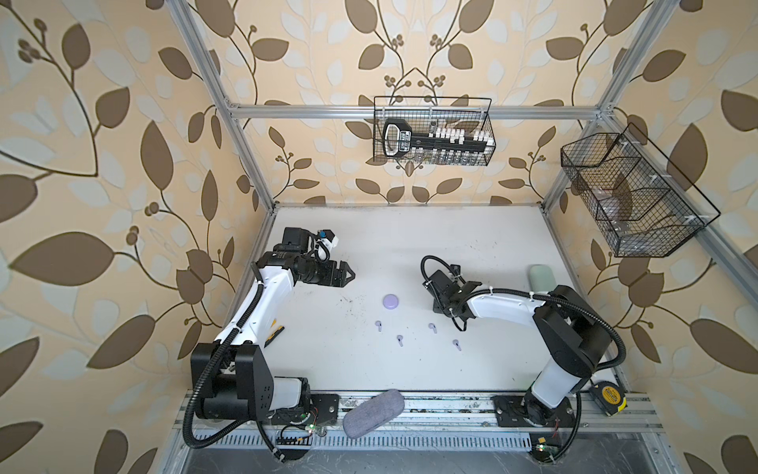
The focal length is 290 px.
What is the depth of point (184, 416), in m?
0.363
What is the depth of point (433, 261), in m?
0.811
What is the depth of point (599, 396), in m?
0.753
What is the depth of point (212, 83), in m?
0.858
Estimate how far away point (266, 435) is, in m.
0.720
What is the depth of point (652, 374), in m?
0.758
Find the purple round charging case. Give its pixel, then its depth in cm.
(390, 301), 94.1 cm
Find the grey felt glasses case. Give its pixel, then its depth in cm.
(385, 405), 72.8 cm
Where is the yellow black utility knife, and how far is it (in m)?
(282, 328), 0.892 m
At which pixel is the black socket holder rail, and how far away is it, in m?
(400, 139), 0.849 m
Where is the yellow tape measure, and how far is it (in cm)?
(612, 398), 74.3 cm
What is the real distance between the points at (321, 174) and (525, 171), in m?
0.794
